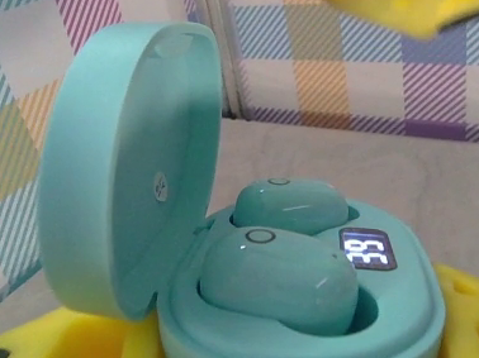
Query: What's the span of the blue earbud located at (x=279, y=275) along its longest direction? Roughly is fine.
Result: about 2cm
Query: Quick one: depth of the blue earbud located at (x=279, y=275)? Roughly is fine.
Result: about 6cm
